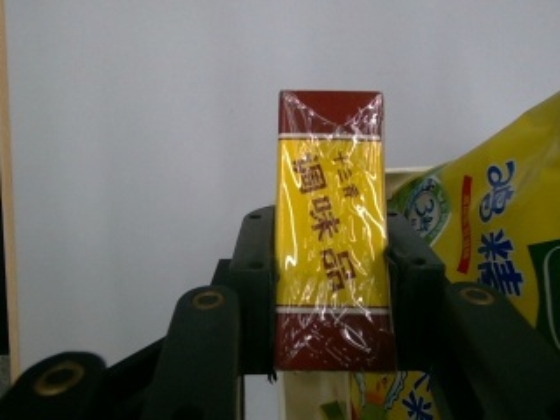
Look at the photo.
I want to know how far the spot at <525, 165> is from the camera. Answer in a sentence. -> That's 104mm.
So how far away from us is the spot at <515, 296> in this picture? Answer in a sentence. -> The spot at <515, 296> sits about 101mm away.
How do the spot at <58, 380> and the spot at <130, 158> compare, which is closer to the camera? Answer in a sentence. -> The spot at <58, 380> is closer.
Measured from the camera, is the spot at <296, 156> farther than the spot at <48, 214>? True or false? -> false
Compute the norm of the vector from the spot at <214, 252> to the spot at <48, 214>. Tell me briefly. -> Just about 107mm.
